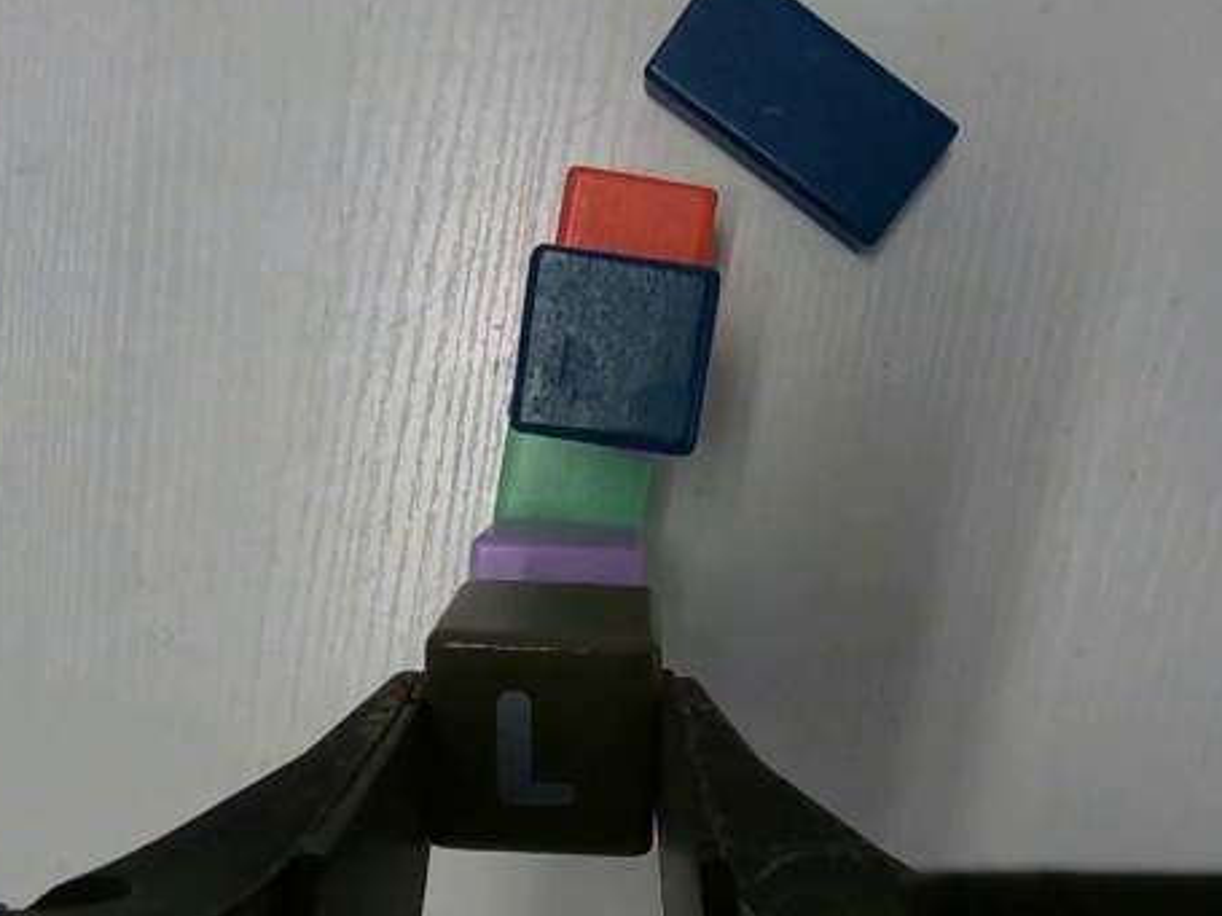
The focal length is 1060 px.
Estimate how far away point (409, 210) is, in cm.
23.5
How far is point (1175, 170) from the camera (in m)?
0.225
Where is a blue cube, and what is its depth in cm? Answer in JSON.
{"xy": [619, 347], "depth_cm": 16.5}
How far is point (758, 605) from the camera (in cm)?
24.4
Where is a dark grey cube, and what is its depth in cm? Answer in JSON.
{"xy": [538, 783], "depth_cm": 13.4}
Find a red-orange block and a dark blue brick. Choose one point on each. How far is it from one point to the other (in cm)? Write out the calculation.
Red-orange block: pixel (637, 205), depth: about 20.4 cm
Dark blue brick: pixel (799, 95), depth: about 21.4 cm
Gap in the image plane: about 4.3 cm
Depth gap = 21.4 - 20.4 = 1.0 cm
Straight-line distance = sqrt(gap in the image plane^2 + depth gap^2) = sqrt(4.3^2 + 1.0^2) = 4.4 cm
